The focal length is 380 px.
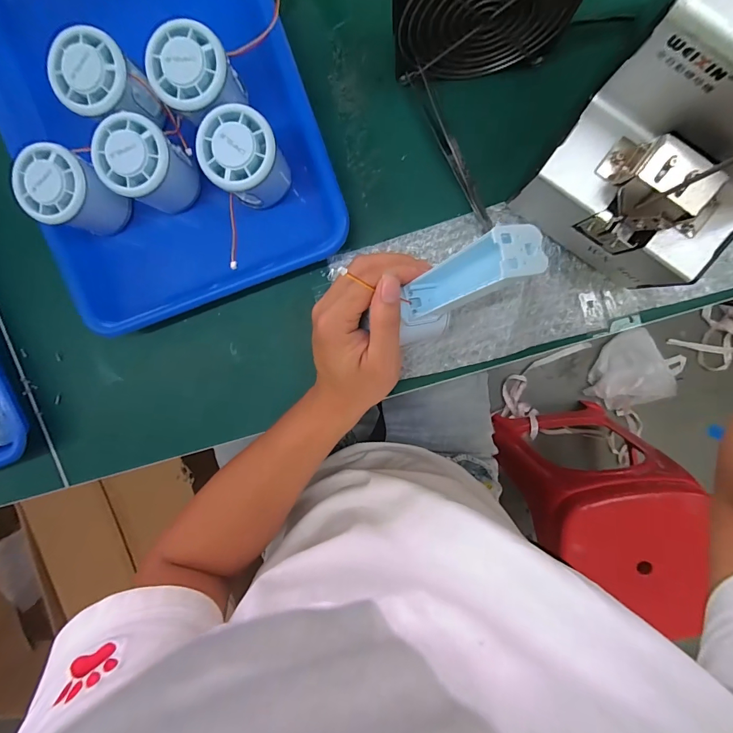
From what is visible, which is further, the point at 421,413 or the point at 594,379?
the point at 594,379

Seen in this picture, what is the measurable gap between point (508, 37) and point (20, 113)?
0.406 meters

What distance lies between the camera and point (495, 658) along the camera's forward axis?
21.3 centimetres

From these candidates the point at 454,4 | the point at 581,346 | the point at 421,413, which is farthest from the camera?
the point at 581,346

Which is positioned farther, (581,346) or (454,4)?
(581,346)

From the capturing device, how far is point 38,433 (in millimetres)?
375

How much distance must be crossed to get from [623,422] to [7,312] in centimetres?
125.9

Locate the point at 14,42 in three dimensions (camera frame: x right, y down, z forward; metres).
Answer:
(-0.311, -0.286, 0.332)

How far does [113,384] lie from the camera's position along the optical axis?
0.368 metres

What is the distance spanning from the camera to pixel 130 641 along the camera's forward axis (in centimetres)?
24.8

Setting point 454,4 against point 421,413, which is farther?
point 421,413

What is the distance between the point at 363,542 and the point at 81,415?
308mm

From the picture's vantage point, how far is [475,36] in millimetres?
260

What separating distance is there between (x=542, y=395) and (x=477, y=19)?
0.960 m

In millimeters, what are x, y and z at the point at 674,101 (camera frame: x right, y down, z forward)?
(184, -158, 224)

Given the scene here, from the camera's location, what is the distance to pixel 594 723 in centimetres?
17.7

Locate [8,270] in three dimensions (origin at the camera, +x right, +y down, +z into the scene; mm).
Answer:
(-358, -96, 376)

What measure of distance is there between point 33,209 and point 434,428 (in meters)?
0.445

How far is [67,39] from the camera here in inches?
10.66

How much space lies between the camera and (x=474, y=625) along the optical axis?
230 millimetres

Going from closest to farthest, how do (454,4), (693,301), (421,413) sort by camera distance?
1. (454,4)
2. (693,301)
3. (421,413)

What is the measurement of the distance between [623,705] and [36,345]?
0.525m

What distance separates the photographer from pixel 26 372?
0.373 meters
